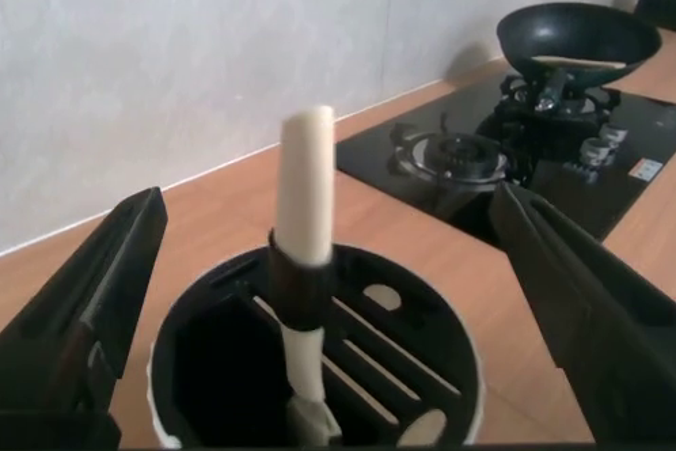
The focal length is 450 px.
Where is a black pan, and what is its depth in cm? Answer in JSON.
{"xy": [574, 30], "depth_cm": 88.1}
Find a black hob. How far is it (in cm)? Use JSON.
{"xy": [584, 154], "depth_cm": 63.4}
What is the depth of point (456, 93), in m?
0.913
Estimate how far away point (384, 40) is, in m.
0.812
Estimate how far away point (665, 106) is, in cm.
82.3
